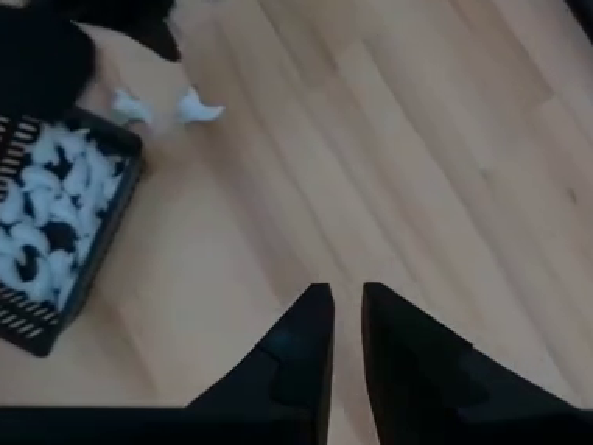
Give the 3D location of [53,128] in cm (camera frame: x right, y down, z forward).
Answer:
(-17.6, -6.8, 36.7)

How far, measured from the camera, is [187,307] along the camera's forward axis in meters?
0.36

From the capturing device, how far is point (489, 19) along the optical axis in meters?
0.35

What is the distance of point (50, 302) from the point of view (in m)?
0.36

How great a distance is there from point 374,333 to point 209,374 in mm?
295

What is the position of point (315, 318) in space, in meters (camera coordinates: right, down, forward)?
(0.003, 0.016, 0.086)

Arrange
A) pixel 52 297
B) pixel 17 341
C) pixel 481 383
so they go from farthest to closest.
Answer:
pixel 52 297 > pixel 17 341 > pixel 481 383

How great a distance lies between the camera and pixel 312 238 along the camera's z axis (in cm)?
35.9

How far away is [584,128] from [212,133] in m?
0.26

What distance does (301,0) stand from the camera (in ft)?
1.18

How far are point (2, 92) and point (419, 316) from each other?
20.6cm

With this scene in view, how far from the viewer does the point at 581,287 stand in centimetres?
34.5

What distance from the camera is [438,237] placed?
0.35m

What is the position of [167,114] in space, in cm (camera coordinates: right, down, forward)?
(-9.3, -7.8, 36.8)

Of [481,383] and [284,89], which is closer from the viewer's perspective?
[481,383]

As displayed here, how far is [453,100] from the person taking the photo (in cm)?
35.3

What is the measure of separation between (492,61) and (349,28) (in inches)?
4.02

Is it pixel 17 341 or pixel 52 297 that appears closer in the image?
pixel 17 341

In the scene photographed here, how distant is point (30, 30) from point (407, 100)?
0.777 ft

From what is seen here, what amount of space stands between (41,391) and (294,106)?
278 mm

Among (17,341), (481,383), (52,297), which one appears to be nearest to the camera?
(481,383)

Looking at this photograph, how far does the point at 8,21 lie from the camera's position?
0.21m
